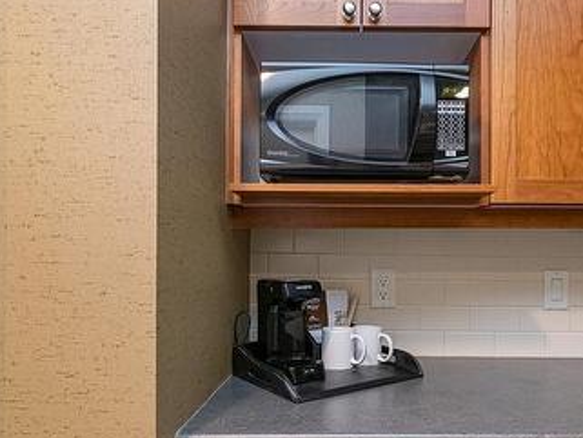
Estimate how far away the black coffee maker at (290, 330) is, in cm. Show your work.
Opposite edges: (295, 279), (295, 384)
Real span ≈ 25.7 cm
Span in pixels = 384 - 279 = 105 px
Focal length ≈ 510 px
Depth = focal length * real span / span in pixels = 510 * 25.7 / 105 = 124.8 cm
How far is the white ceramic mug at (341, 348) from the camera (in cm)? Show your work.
Opposite edges: (343, 326), (343, 370)
Real span ≈ 11.7 cm
Span in pixels = 370 - 326 = 44 px
Depth = focal length * real span / span in pixels = 510 * 11.7 / 44 = 135.6 cm
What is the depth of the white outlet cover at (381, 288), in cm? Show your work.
Opposite edges: (383, 269), (383, 308)
Real span ≈ 12.0 cm
Span in pixels = 308 - 269 = 39 px
Depth = focal length * real span / span in pixels = 510 * 12.0 / 39 = 156.9 cm
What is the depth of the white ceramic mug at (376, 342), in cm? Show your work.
Opposite edges: (353, 326), (391, 359)
Real span ≈ 13.5 cm
Span in pixels = sqrt((391 - 353)^2 + (359 - 326)^2) = 50 px
Depth = focal length * real span / span in pixels = 510 * 13.5 / 50 = 137.7 cm
